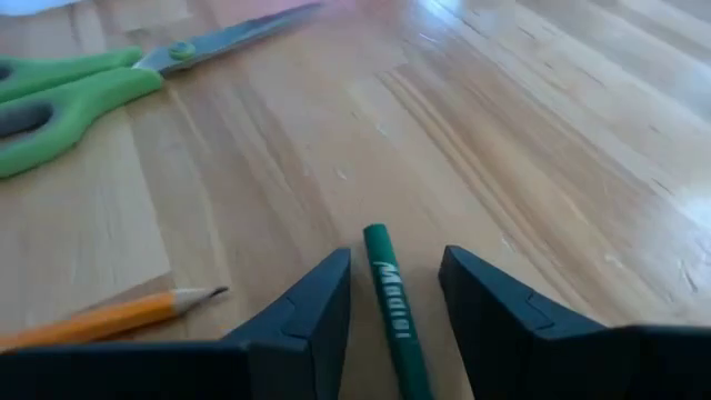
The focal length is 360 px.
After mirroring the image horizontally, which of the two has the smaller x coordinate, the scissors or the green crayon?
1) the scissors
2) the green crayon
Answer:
2) the green crayon
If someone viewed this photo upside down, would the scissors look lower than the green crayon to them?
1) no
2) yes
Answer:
2) yes
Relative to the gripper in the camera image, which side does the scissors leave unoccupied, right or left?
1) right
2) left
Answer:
1) right
